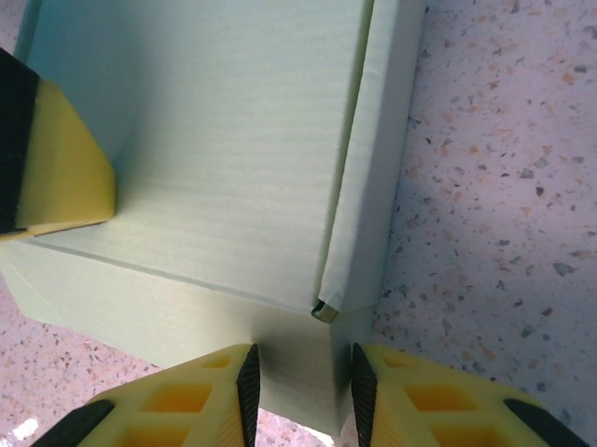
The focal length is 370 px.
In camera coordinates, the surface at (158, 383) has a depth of 2.7 in.
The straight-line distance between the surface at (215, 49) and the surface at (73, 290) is 3.7 in.
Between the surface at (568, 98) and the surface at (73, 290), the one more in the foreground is the surface at (568, 98).
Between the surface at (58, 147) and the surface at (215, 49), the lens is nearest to the surface at (58, 147).
